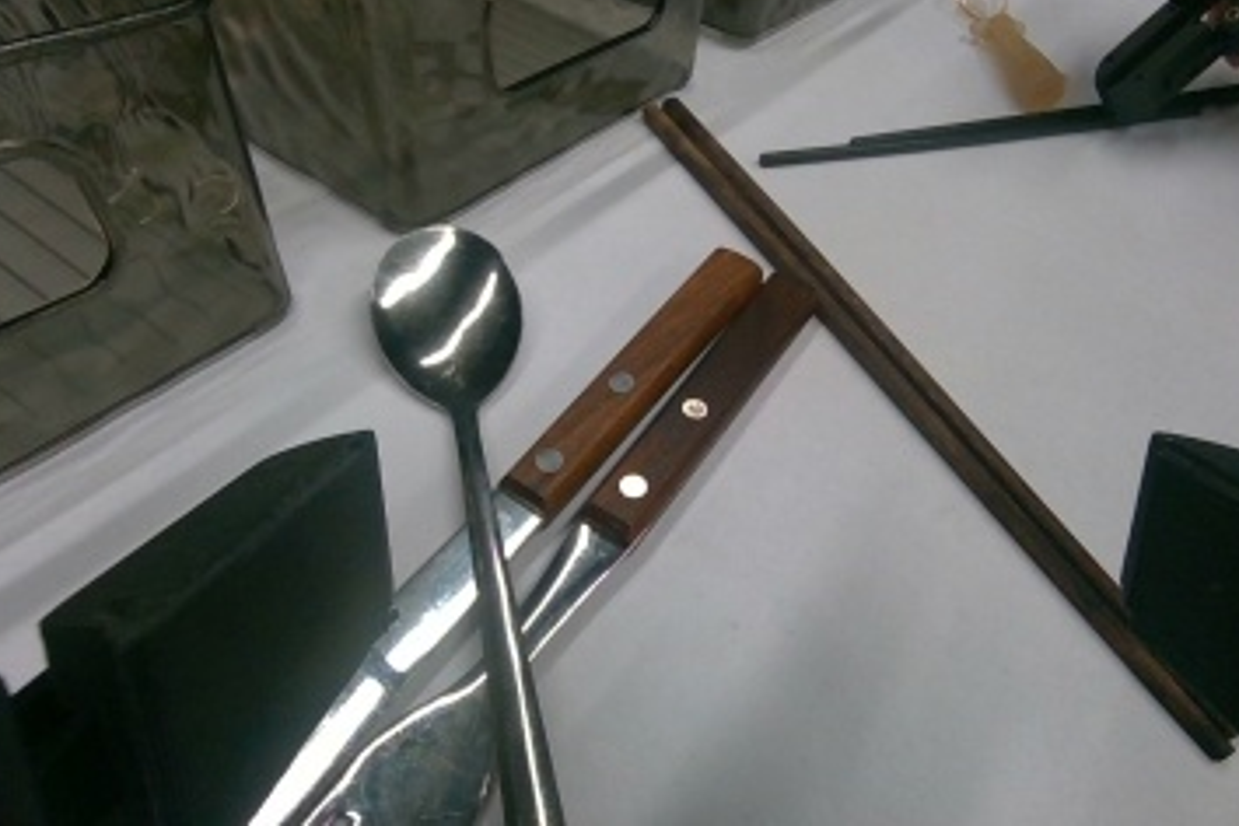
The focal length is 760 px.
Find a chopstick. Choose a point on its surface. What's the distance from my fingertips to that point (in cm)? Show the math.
Where the fingertips would meet: at (755, 449), depth: about 11.2 cm
Chopstick: at (911, 386), depth: about 20.0 cm
Forward = object depth - fingertip depth = 20.0 - 11.2 = 8.8 cm
Right of the fingertips: about 5.0 cm
Down from the fingertips: about -1.1 cm
Straight-line distance = sqrt(forward^2 + right^2 + down^2) = sqrt(8.8^2 + 5.0^2 + (-1.1)^2) = 10.2 cm
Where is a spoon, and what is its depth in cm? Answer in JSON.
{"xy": [446, 299], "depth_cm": 18.6}
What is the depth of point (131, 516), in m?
0.15
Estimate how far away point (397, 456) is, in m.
0.17
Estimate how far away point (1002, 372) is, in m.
0.21
